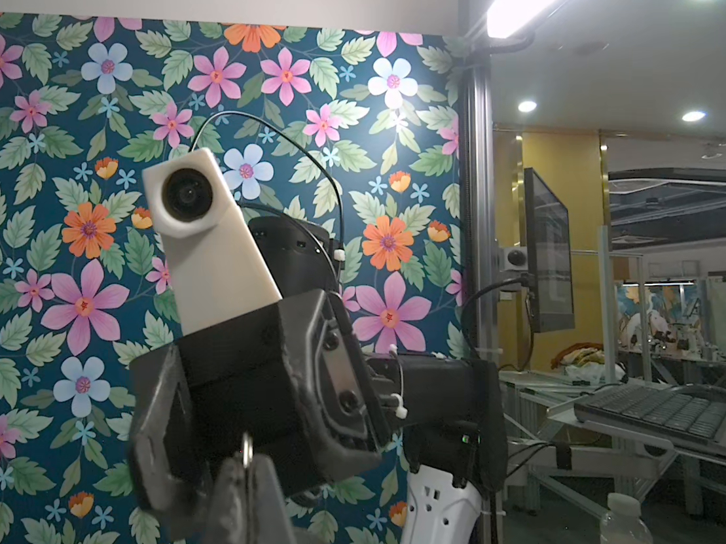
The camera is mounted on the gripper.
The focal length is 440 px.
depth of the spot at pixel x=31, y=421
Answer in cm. 60.5 cm
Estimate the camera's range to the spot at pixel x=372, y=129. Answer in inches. 31.0 in
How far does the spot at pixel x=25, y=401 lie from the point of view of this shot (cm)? 60.3 cm
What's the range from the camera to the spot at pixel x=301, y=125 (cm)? 75.0 cm
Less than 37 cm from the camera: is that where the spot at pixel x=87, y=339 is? no
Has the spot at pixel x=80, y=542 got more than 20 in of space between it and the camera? yes
